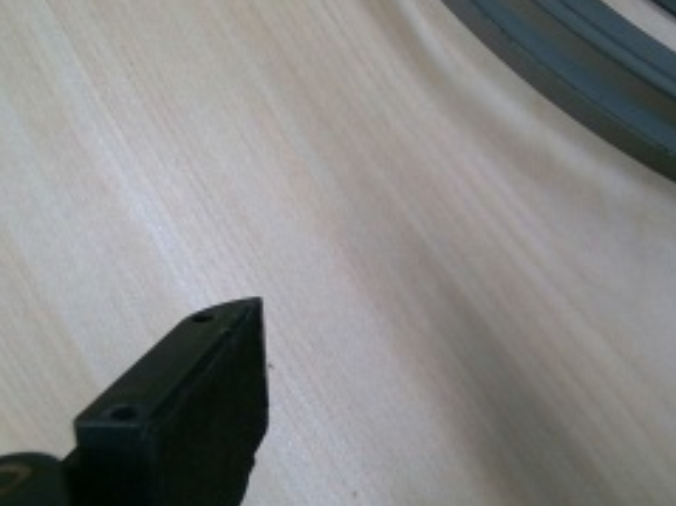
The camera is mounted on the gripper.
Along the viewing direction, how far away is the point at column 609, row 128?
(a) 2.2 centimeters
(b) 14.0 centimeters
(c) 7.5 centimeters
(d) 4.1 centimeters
b
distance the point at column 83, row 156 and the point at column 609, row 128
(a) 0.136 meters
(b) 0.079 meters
a
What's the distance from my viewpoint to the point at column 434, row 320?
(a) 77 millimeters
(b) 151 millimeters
b
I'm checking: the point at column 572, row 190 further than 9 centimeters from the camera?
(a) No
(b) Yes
b
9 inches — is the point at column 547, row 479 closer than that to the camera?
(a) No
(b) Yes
b
